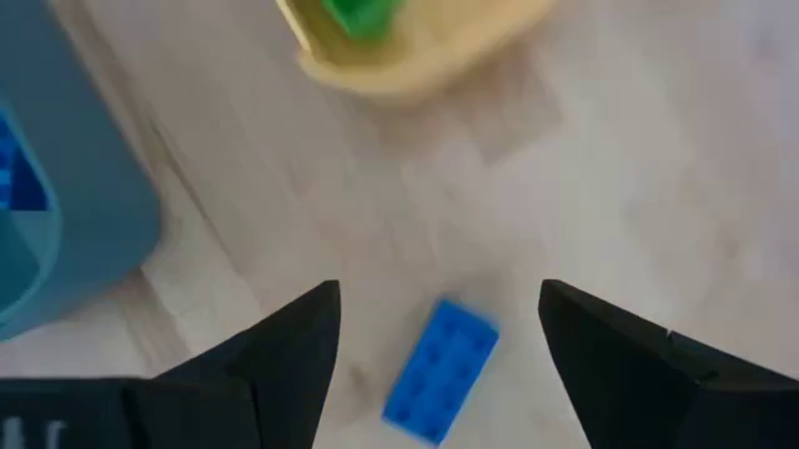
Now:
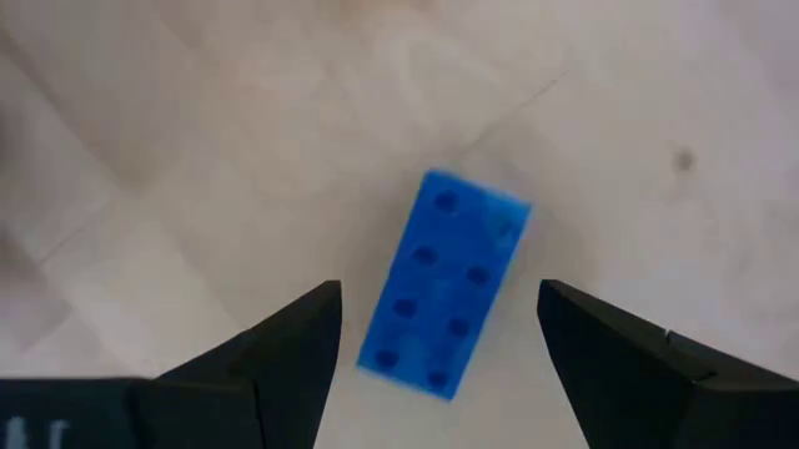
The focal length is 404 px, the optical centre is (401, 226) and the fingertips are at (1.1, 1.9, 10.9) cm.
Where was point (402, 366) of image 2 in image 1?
[411, 420]
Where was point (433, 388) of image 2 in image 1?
[429, 437]
